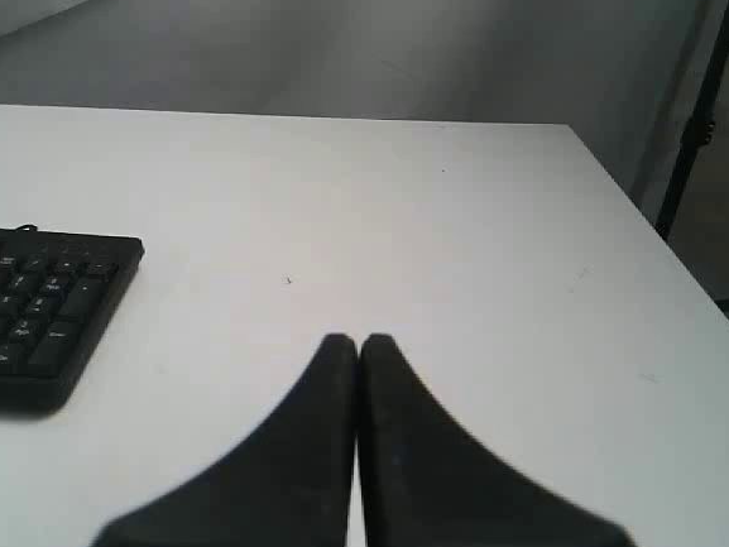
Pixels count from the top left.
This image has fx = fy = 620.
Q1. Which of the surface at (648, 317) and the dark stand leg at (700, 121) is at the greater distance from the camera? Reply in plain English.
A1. The farther one is the dark stand leg at (700, 121).

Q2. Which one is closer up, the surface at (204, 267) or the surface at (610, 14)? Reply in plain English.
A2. The surface at (204, 267) is closest.

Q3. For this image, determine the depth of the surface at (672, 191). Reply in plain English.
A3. 87.8 centimeters from the camera.

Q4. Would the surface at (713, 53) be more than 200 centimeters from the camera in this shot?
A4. Nope

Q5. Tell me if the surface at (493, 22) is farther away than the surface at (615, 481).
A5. Yep

